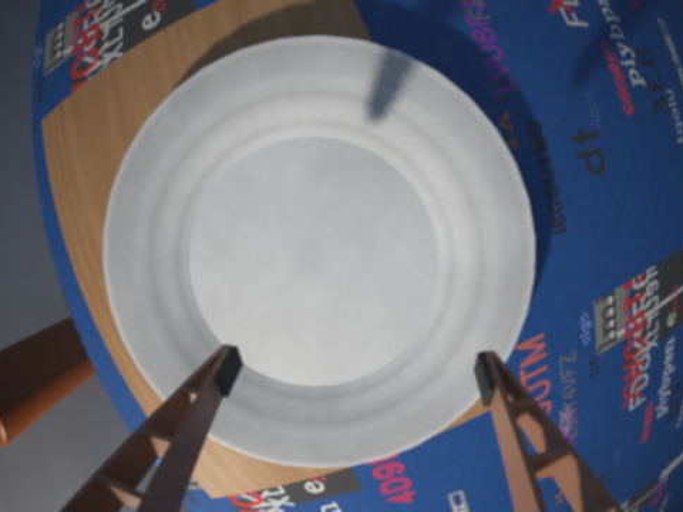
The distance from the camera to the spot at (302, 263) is 0.165 meters.
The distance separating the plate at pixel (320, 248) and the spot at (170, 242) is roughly 0.081 meters.
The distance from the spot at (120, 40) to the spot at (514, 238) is 0.270 meters.
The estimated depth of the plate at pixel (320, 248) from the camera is 0.164 meters.
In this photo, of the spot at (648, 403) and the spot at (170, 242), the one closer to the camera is the spot at (170, 242).
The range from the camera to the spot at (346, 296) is 0.167 meters.
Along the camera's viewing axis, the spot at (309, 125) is 0.154 meters out.
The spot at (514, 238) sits 0.151 meters from the camera.
